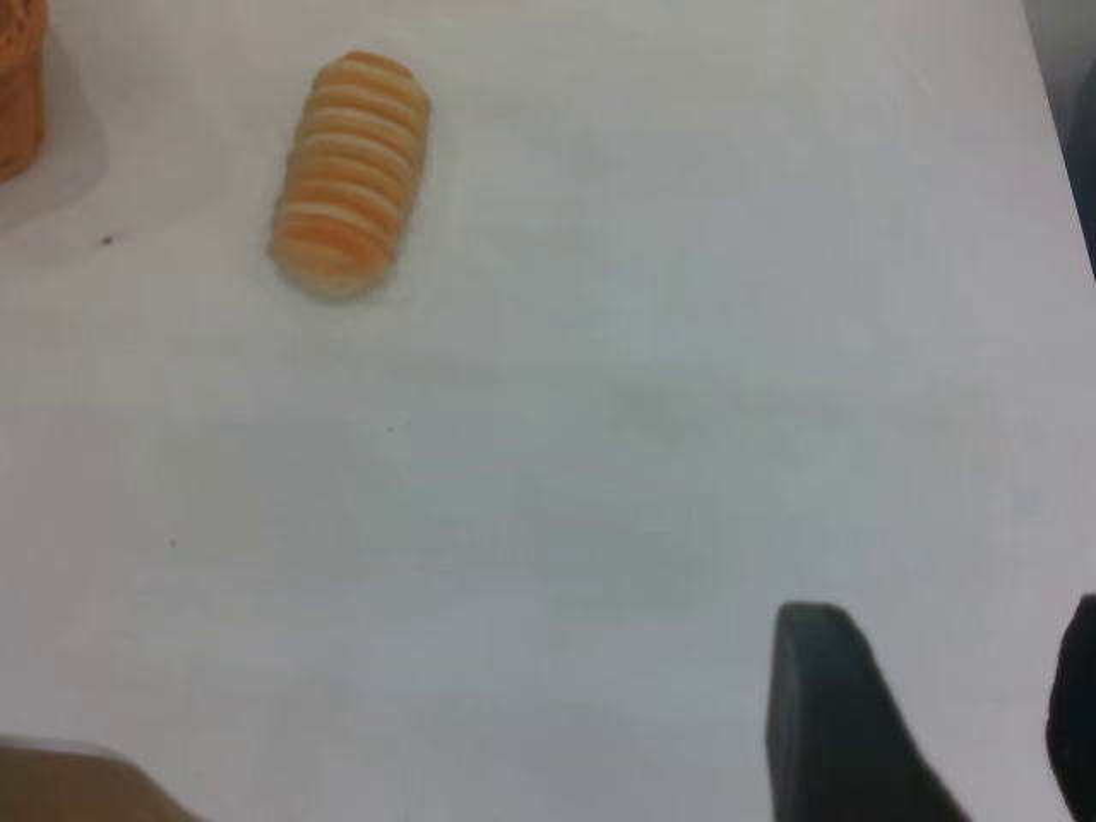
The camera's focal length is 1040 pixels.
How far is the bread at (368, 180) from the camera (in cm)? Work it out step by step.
Real span ≈ 6.2 cm
Opposite edges: (291, 159), (414, 193)
Apparent span = √((414 − 291)² + (193 − 159)²) = 128 px
Distance = focal length × real span ÷ apparent span = 1040 × 6.2 ÷ 128 = 50.4 cm
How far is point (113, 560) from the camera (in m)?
0.443
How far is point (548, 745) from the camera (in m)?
0.418
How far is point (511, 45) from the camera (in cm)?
62.2
